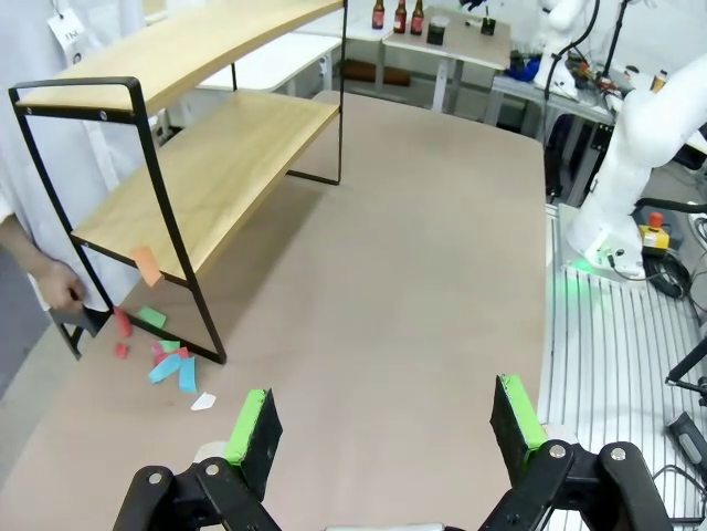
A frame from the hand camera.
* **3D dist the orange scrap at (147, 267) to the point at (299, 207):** 35.1 cm
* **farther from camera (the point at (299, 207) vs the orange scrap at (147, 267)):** the point at (299, 207)
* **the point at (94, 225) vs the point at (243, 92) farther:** the point at (243, 92)
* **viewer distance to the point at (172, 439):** 40.7 cm
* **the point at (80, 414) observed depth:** 40.8 cm
